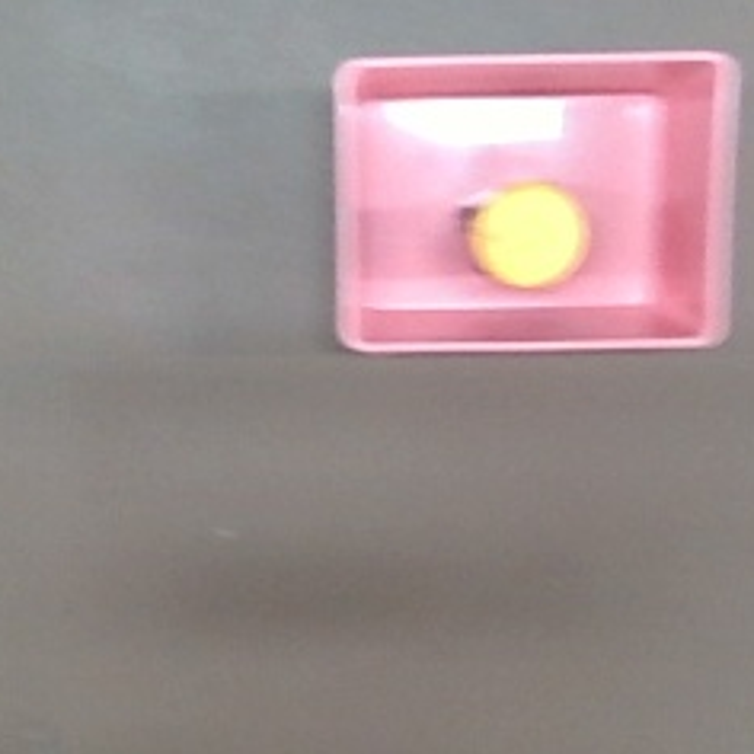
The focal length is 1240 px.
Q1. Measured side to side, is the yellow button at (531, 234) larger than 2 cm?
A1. Yes.

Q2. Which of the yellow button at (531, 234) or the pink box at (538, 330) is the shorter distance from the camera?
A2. The yellow button.

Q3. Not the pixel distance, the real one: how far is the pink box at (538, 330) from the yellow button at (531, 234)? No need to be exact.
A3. Roughly 3 in.

